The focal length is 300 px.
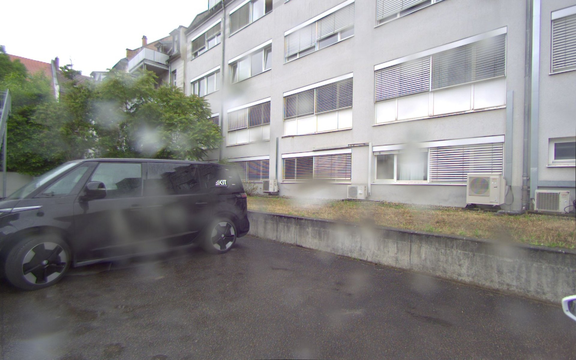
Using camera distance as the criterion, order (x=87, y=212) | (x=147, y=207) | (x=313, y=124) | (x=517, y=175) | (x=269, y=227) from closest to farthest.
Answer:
(x=87, y=212)
(x=147, y=207)
(x=269, y=227)
(x=517, y=175)
(x=313, y=124)

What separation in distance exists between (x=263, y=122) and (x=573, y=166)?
1294 centimetres

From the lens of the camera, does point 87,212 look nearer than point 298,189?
Yes

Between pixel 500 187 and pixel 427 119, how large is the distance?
3.09 metres

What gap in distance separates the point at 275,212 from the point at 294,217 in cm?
68

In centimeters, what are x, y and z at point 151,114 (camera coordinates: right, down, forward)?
(-727, -343, 1554)

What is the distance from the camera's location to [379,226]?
17.9ft

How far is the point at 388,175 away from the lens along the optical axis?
43.2ft

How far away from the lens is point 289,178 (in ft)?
49.6

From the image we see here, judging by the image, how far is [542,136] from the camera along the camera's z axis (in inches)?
315

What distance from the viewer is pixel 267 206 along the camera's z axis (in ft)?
28.8

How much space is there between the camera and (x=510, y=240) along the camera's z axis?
4.25 m

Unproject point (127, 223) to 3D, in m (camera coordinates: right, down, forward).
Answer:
(-2.70, 0.66, 4.92)

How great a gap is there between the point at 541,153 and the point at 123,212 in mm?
10162

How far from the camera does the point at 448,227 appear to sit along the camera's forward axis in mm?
5167

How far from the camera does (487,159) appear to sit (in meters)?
9.04

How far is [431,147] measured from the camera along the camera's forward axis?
10.1 metres

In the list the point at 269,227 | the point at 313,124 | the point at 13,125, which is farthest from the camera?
the point at 13,125

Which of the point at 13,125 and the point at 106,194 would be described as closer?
the point at 106,194

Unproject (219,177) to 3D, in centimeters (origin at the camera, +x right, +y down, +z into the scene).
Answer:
(-153, -9, 638)

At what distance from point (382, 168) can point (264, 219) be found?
24.7 feet

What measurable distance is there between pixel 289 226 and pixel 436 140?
6.17 meters
